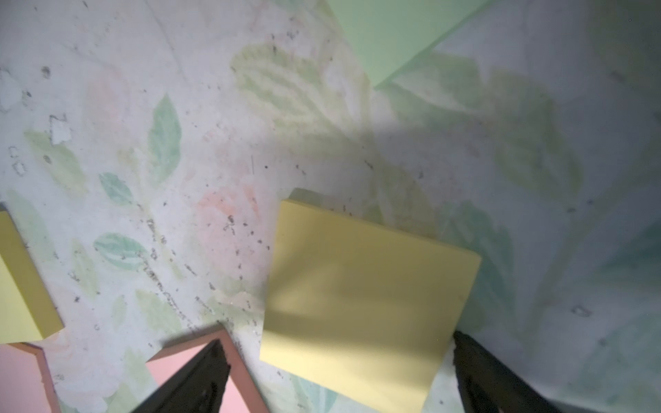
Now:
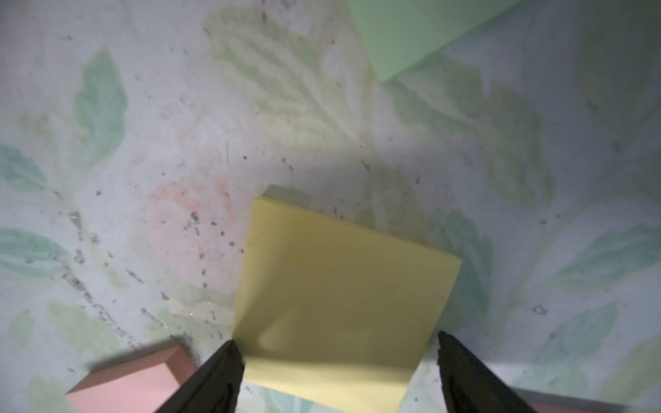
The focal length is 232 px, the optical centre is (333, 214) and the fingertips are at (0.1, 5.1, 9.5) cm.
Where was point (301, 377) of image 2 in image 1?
[324, 365]
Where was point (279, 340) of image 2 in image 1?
[301, 328]
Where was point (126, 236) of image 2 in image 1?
[184, 237]
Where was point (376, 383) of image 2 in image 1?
[397, 379]
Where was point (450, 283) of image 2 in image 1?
[470, 281]
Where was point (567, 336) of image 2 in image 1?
[623, 345]
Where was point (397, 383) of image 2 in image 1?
[418, 381]
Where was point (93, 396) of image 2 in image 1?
[163, 366]
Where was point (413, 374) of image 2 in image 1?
[436, 375]
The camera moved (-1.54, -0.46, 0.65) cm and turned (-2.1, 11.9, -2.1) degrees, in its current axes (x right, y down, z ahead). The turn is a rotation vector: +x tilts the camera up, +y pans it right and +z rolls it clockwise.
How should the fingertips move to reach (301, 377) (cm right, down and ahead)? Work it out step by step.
In image 1: (324, 365)
Lens distortion: small
With the camera's turn undone = (324, 365) rotated by (2.1, -11.9, 2.1) degrees = (270, 356)
Shift in x = 270 - 301 = -31 px
Pixels from centre = 270 - 333 = -63 px
Depth = (focal length · move right - pixels from centre · move ahead) / shift = (232 · (-1.54) - (-63) · 0.65) / (-31) = (-357.28 - (-40.95)) / (-31) = -316.33 / (-31) = 10.2 cm
Right of the camera ≈ -1.5 cm
Down from the camera ≈ 6.7 cm
Offset = (right, down, depth) - fingertips = (-1.5, 6.7, 10.2) - (0.1, 5.1, 9.5) = (-1.6, 1.6, 0.7) cm
If I closed now, would that point be between the fingertips? maybe
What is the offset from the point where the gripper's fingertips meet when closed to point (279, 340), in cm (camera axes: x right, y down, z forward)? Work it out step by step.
In image 1: (301, 328)
Lens distortion: small
With the camera's turn undone = (301, 328) rotated by (2.1, -11.9, 2.1) degrees = (246, 321)
Shift in x = 246 - 279 = -33 px
Pixels from centre = 246 - 333 = -87 px
Depth = (focal length · move right - pixels from centre · move ahead) / shift = (232 · (-1.54) - (-87) · 0.65) / (-33) = (-357.28 - (-56.55)) / (-33) = -300.73 / (-33) = 9.1 cm
Right of the camera ≈ -2.1 cm
Down from the camera ≈ 4.6 cm
Offset = (right, down, depth) - fingertips = (-2.1, 4.6, 9.1) - (0.1, 5.1, 9.5) = (-2.2, -0.5, -0.4) cm
If I closed now, would that point be between the fingertips? maybe
